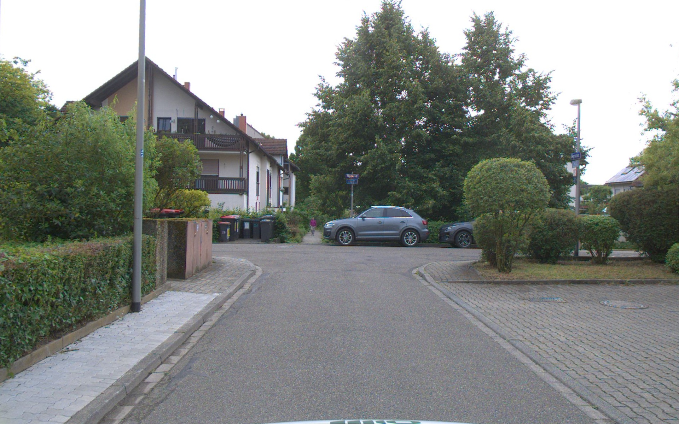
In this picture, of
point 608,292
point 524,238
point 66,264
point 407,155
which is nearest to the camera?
point 66,264

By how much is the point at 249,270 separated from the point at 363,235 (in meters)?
9.93

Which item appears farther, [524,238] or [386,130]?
[386,130]

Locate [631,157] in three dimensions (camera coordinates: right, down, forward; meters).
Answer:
(7.80, -1.31, 15.52)

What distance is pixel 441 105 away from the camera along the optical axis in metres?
27.6

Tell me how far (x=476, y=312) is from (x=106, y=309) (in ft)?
17.2

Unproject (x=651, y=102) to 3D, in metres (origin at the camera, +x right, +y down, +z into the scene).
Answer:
(8.04, -2.65, 14.96)

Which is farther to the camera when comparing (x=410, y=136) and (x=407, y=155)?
(x=407, y=155)

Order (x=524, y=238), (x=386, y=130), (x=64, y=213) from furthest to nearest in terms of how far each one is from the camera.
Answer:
(x=386, y=130), (x=524, y=238), (x=64, y=213)

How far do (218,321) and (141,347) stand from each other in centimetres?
201

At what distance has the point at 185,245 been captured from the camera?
11.0 meters

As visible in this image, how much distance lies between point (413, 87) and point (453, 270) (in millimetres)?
13736

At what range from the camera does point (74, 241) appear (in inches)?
299

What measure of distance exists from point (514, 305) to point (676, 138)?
812 cm

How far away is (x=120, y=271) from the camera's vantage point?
723cm

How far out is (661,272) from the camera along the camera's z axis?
13458 mm

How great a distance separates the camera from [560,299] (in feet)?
33.9

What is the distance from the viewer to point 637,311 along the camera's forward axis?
933 cm

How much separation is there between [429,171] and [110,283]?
22472 millimetres

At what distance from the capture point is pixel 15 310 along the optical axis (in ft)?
15.7

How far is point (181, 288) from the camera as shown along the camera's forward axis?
1009 cm

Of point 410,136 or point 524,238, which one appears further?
point 410,136

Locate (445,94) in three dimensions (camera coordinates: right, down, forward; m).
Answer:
(4.86, -5.29, 27.63)
